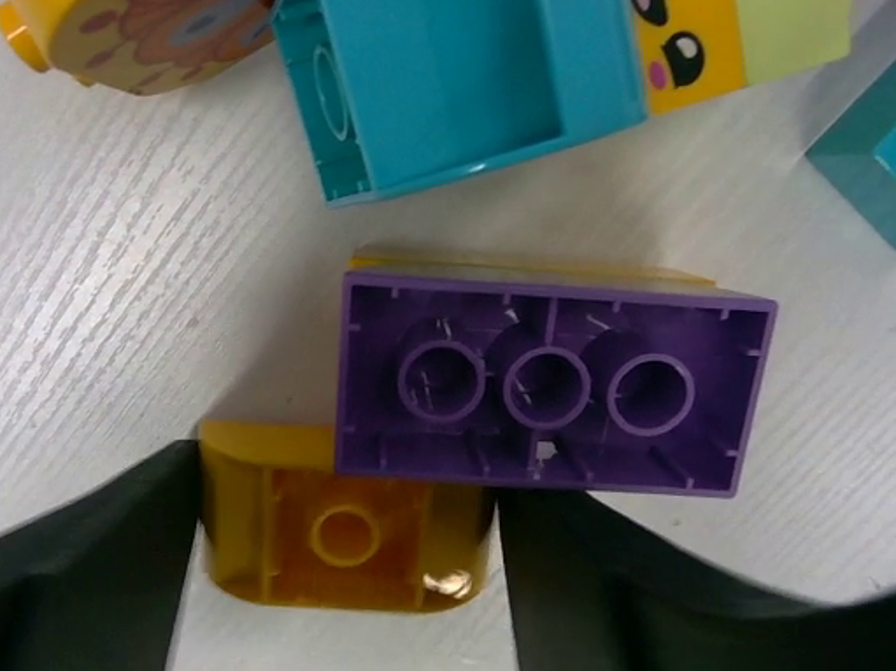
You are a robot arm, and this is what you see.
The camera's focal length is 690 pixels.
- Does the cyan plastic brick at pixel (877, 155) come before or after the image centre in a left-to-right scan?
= after
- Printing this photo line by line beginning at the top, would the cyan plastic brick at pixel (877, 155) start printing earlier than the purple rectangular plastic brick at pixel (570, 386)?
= yes
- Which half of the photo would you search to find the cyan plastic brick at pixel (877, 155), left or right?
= right
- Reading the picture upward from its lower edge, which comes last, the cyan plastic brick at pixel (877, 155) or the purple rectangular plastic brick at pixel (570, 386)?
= the cyan plastic brick
